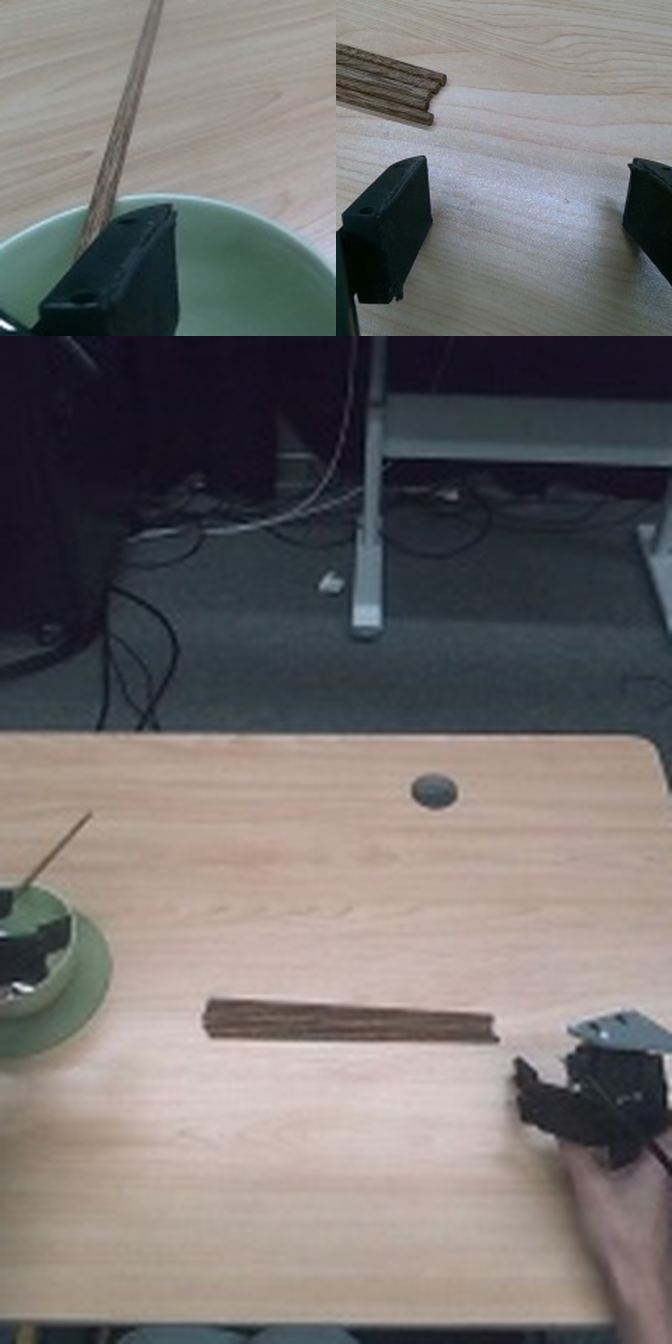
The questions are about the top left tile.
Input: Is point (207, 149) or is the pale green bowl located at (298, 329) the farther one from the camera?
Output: point (207, 149)
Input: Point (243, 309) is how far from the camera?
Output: about 17.5 cm
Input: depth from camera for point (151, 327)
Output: about 8.8 cm
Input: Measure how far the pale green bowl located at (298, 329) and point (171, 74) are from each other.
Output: about 17.4 cm
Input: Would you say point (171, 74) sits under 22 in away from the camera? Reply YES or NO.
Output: YES
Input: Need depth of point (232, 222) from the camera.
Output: about 15.9 cm
